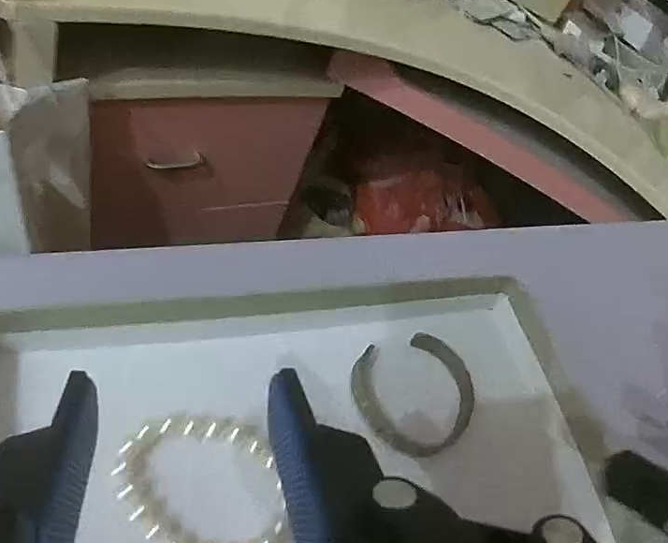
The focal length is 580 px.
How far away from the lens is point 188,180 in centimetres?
68.1

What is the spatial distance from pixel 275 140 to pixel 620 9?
69.9cm

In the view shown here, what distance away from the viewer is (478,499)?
0.259 m

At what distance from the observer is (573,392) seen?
1.093 feet

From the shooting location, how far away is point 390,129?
3.357 ft

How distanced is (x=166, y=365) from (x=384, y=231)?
79.2 cm

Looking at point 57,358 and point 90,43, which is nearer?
point 57,358

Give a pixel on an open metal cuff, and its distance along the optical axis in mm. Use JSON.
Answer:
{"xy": [413, 401], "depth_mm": 277}

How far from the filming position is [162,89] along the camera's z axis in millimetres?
553

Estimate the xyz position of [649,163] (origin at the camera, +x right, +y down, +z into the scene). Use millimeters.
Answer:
(435, -134, 683)

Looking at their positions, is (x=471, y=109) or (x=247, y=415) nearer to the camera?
(x=247, y=415)

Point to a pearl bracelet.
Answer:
(198, 504)

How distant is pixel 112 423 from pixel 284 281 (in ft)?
0.385

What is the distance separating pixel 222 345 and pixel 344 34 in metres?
0.422

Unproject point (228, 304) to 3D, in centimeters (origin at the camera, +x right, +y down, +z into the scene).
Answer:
(-4.6, 1.5, 25.1)

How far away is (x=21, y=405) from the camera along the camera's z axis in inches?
7.91

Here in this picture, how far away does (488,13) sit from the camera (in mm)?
773

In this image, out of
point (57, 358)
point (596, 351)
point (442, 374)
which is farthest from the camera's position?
point (596, 351)

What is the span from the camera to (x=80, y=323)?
0.725 ft
